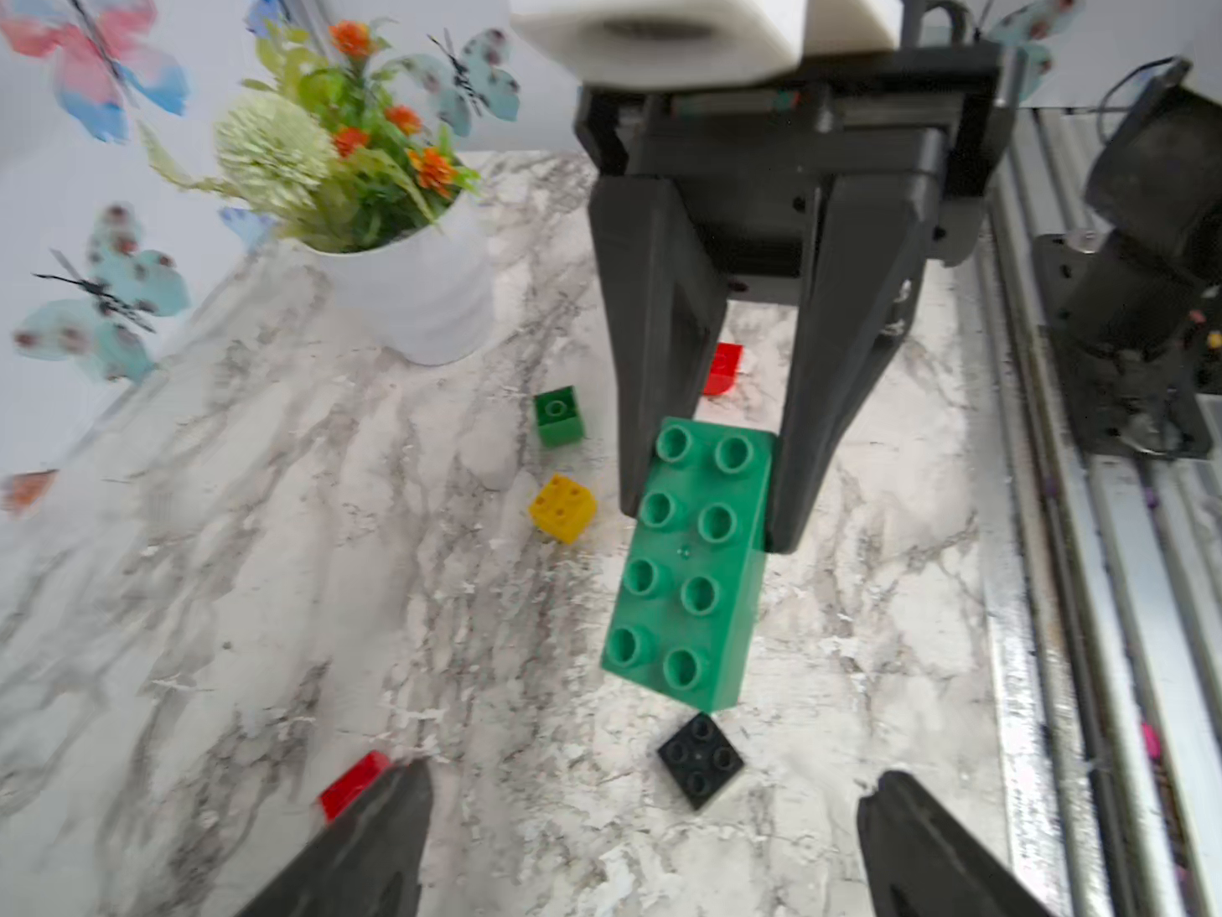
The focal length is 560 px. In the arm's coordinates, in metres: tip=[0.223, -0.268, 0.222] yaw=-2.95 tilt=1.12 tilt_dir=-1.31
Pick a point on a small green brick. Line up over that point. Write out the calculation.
Small green brick: at (557, 417)
Where the gripper would land: (704, 875)
Gap right in the picture ≈ -0.083 m
Gap up in the picture ≈ 0.249 m
Picture right, in the arm's axes = (cos(yaw), sin(yaw)) = (cos(-2.95), sin(-2.95)) = (-0.982, -0.190)
Picture up, in the arm's axes = (-sin(yaw), cos(yaw)) = (0.190, -0.982)
Move = gap right × picture right + gap up × picture up = -0.083 × (-0.982, -0.190) + 0.249 × (0.190, -0.982) = (0.129, -0.229) m
Target = tip + move = (0.223, -0.268) + (0.129, -0.229) = (0.352, -0.497) m
Length of the move = √(0.129² + (-0.229)²) = 0.263 m
Lined up before moving (within 0.02 m)? 0.263 ≥ 0.02, so no
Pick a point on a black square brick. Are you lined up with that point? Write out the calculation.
Black square brick: at (698, 760)
Where the gripper would land: (704, 875)
Gap right in the picture ≈ 0.000 m
Gap up in the picture ≈ 0.044 m
Picture right, in the arm's axes = (cos(yaw), sin(yaw)) = (cos(-2.95), sin(-2.95)) = (-0.982, -0.190)
Picture up, in the arm's axes = (-sin(yaw), cos(yaw)) = (0.190, -0.982)
Move = gap right × picture right + gap up × picture up = 0.000 × (-0.982, -0.190) + 0.044 × (0.190, -0.982) = (0.008, -0.043) m
Target = tip + move = (0.223, -0.268) + (0.008, -0.043) = (0.231, -0.311) m
Length of the move = √(0.008² + (-0.043)²) = 0.044 m
Lined up (within 0.02 m)? 0.044 ≥ 0.02, so no
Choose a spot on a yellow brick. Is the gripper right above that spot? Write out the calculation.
Yellow brick: at (561, 506)
Where the gripper would land: (704, 875)
Gap right in the picture ≈ -0.075 m
Gap up in the picture ≈ 0.180 m
Picture right, in the arm's axes = (cos(yaw), sin(yaw)) = (cos(-2.95), sin(-2.95)) = (-0.982, -0.190)
Picture up, in the arm's axes = (-sin(yaw), cos(yaw)) = (0.190, -0.982)
Move = gap right × picture right + gap up × picture up = -0.075 × (-0.982, -0.190) + 0.180 × (0.190, -0.982) = (0.108, -0.163) m
Target = tip + move = (0.223, -0.268) + (0.108, -0.163) = (0.331, -0.431) m
Length of the move = √(0.108² + (-0.163)²) = 0.196 m
Lined up (within 0.02 m)? 0.196 ≥ 0.02, so no
